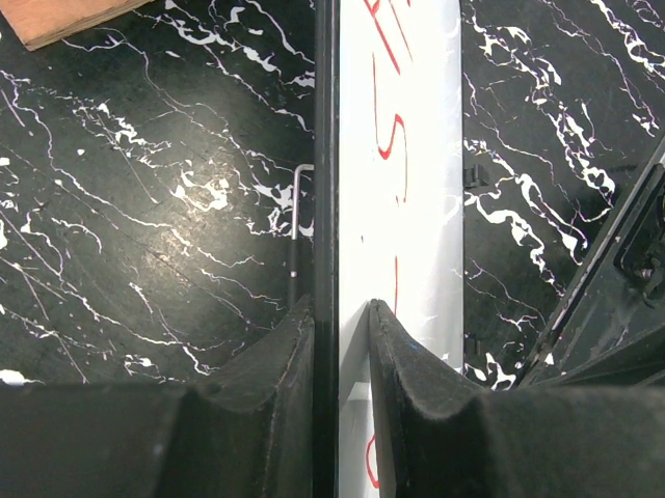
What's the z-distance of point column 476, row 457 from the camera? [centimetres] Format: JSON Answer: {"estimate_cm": 3.1}
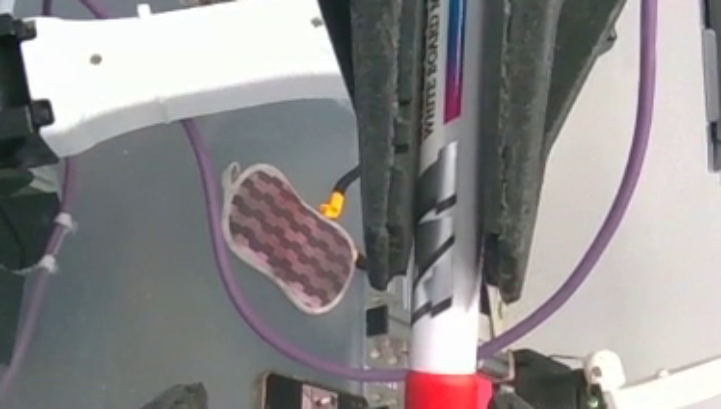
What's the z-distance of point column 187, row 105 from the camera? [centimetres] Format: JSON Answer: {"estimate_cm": 46.5}
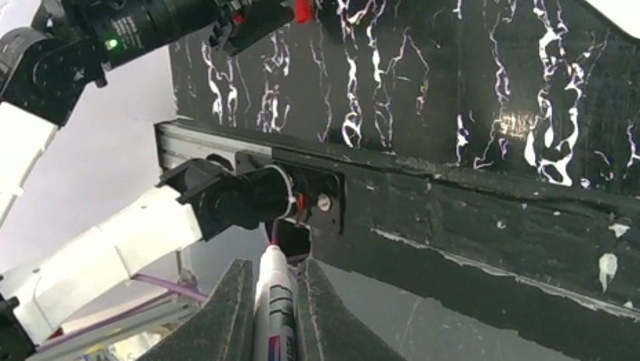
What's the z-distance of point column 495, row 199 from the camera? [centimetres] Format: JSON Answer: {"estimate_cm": 50.7}
